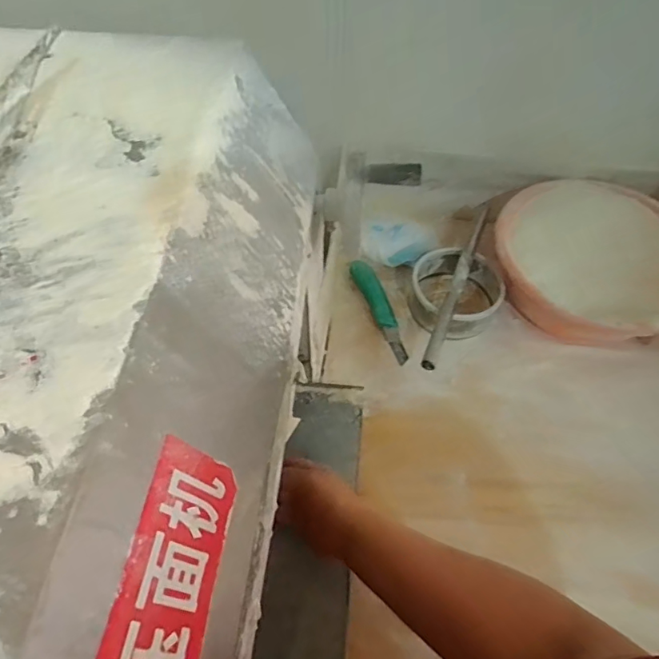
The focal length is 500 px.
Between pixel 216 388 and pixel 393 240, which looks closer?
pixel 216 388

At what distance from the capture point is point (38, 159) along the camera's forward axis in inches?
12.24

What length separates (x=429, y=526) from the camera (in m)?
0.581

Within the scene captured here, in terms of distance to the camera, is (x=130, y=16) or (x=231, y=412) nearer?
(x=231, y=412)

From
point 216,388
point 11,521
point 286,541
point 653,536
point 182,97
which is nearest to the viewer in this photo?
point 11,521

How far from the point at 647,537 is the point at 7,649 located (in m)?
0.667

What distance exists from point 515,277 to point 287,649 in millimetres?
486

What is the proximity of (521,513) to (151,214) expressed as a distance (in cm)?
51.4

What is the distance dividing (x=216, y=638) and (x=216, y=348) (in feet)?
0.490

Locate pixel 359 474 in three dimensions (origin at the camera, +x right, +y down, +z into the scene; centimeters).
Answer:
(3.6, 17.4, 59.6)

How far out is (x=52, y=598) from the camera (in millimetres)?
185

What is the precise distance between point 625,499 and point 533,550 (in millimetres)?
148

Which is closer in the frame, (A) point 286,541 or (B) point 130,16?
(A) point 286,541

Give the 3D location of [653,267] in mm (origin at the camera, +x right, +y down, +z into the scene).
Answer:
(376, -72, 578)

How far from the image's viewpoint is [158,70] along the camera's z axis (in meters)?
0.359

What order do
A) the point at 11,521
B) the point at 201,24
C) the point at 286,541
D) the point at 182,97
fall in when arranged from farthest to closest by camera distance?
the point at 201,24
the point at 286,541
the point at 182,97
the point at 11,521

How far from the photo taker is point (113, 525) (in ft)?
0.695

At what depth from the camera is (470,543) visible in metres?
0.567

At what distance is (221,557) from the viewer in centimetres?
26.3

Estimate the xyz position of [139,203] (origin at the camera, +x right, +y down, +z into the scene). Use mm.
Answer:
(-109, -73, 286)

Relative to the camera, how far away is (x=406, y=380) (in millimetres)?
653

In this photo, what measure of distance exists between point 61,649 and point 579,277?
2.295ft

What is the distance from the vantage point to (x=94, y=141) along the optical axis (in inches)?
12.62
